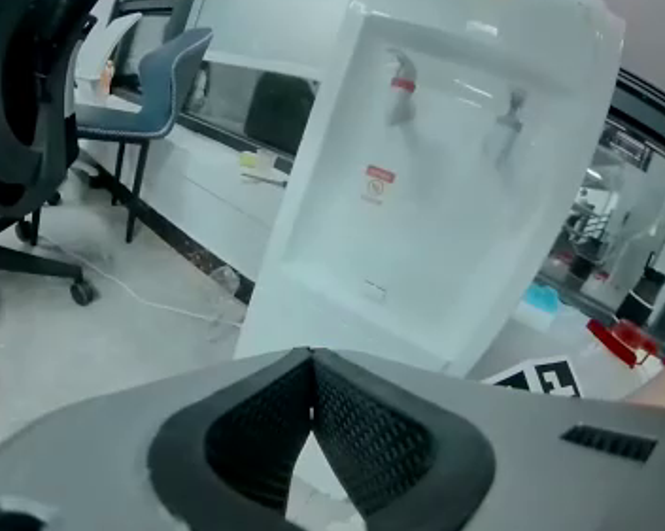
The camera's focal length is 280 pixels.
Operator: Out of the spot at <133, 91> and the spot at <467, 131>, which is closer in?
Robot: spot at <467, 131>
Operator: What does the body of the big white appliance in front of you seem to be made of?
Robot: Smooth, glossy plastic.
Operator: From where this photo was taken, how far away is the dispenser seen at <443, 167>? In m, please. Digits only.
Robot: 0.291
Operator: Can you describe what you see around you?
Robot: I'm facing a white water dispenser with two taps, which looks tilted in my view, with my dark gripper fingers in front of it. To the left there are chairs on a pale floor with a thin white cable running across it. To the right are a bright blue item, something red and a black-and-white printed marker.
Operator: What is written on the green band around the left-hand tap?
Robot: The band on that tap is red, not green.
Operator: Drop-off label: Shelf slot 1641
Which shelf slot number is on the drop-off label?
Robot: Slot 1641.
